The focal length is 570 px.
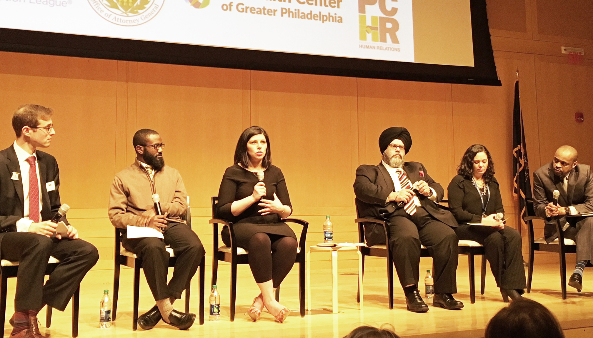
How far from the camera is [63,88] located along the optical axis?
5051 mm

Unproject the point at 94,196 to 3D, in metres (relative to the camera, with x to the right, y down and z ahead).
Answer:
(-1.82, 0.25, 5.12)

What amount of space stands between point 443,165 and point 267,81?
221cm

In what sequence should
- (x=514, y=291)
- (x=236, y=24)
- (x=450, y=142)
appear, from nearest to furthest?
(x=514, y=291) < (x=236, y=24) < (x=450, y=142)

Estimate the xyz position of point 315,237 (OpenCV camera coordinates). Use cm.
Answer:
(20, 70, 584)

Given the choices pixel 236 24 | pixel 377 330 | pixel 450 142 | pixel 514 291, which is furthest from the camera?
pixel 450 142

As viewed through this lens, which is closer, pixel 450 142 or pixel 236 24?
pixel 236 24

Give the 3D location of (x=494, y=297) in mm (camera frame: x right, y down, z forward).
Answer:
(1427, 930, 4098)

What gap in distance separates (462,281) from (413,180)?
1.51 m

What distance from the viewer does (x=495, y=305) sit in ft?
12.2

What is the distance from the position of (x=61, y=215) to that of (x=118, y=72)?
2680 millimetres

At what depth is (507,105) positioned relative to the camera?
6711mm

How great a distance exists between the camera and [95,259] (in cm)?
291

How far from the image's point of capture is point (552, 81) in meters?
6.88

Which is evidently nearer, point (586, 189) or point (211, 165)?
point (586, 189)

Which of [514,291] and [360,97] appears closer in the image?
[514,291]

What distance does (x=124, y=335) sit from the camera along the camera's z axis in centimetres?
288

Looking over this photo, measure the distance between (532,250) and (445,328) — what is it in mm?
1601

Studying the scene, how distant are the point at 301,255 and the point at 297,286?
145 cm

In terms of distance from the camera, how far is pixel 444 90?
6.49m

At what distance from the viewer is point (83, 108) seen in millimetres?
5105

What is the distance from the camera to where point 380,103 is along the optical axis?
6234 millimetres

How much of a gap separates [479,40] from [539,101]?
1.21 m
